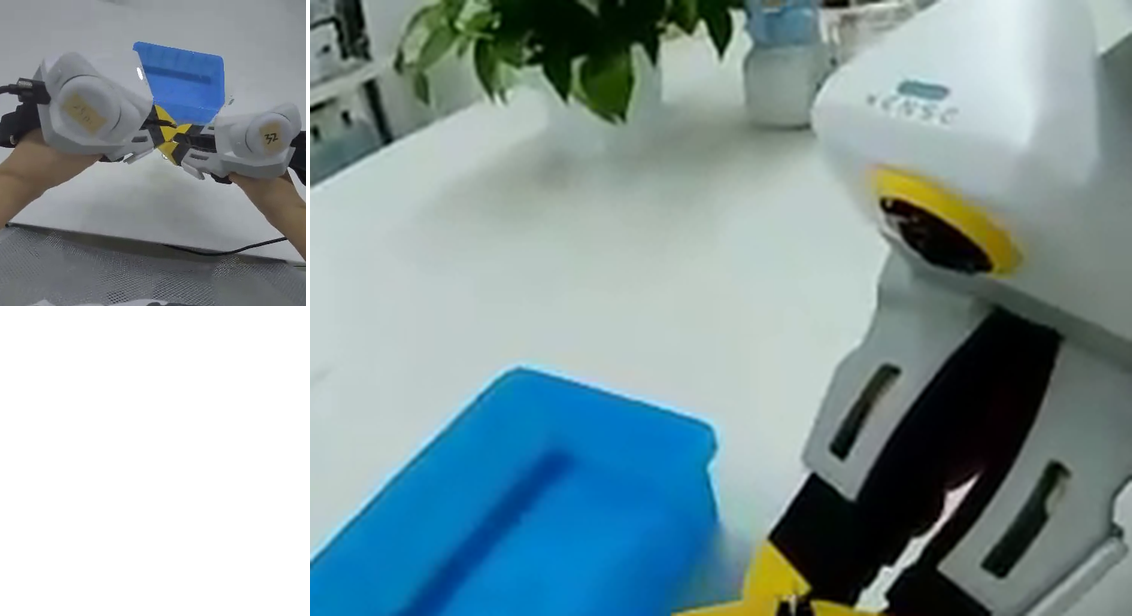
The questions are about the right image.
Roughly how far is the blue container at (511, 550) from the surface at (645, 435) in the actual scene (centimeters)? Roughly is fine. approximately 9 cm
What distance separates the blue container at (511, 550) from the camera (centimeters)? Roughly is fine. approximately 28 cm
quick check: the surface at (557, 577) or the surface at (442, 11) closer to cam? the surface at (557, 577)
